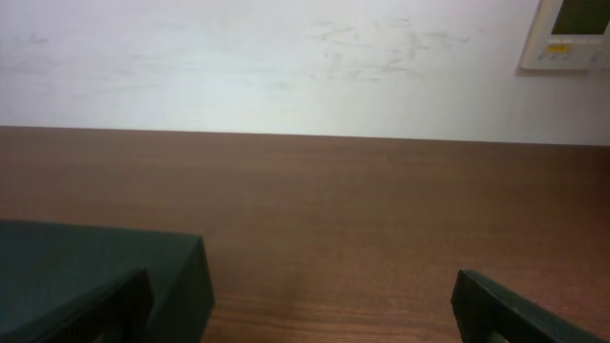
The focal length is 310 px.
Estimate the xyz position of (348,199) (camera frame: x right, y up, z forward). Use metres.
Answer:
(0.059, -0.038, 0.431)

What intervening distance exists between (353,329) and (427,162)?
1.132ft

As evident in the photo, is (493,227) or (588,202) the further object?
(588,202)

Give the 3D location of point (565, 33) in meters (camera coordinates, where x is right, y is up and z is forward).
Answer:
(0.417, 0.222, 0.499)

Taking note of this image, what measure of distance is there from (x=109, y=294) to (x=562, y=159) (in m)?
0.690

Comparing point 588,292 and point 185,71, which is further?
point 185,71

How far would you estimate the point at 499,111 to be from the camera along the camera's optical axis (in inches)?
22.73

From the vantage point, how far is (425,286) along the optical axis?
12.00 inches

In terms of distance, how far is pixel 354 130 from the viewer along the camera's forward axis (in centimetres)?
61.6

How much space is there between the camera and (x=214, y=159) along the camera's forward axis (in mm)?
529

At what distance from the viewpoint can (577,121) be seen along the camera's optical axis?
57.7 cm

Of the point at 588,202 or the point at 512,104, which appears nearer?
the point at 588,202

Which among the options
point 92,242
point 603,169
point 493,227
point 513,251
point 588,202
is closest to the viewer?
point 92,242

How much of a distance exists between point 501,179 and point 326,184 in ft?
0.906

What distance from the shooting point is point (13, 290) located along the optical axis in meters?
0.192

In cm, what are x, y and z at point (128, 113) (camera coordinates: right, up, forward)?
(-36.2, 11.8, 62.9)

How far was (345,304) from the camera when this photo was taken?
0.287 meters

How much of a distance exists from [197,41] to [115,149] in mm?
244

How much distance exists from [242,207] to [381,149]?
0.288 meters

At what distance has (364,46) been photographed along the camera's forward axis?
538 mm

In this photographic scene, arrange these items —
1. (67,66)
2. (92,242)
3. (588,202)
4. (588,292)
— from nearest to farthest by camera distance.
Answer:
(92,242), (588,292), (588,202), (67,66)

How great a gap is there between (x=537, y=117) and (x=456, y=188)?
27.2 centimetres

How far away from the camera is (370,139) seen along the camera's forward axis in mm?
606
